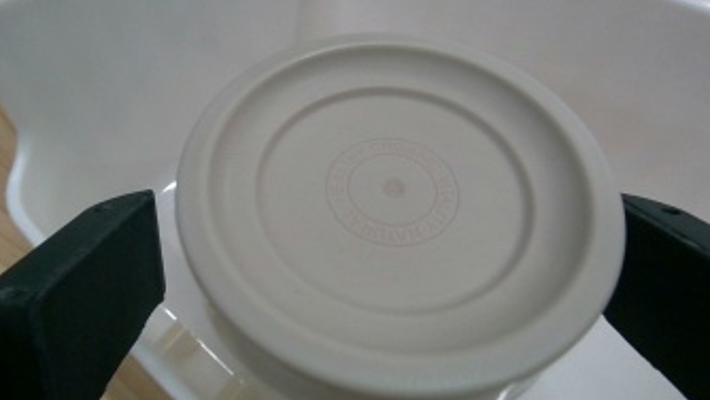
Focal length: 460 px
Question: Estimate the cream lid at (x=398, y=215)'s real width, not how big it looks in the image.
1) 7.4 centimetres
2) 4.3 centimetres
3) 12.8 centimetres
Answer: 1

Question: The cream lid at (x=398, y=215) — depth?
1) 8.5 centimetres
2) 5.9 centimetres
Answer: 1

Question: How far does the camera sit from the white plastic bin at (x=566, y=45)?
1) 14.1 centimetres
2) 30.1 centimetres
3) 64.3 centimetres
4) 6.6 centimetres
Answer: 1

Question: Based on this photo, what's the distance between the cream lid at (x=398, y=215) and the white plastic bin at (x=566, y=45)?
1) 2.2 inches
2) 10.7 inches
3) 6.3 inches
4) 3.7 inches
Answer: 4

